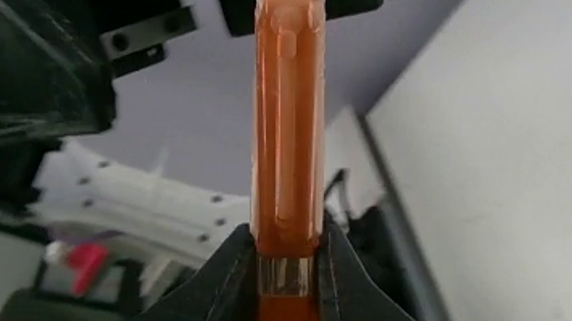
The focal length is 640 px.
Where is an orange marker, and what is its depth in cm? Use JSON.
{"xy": [290, 8], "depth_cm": 11.1}
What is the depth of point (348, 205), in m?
0.731
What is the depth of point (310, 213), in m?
0.120
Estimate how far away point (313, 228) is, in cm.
12.1
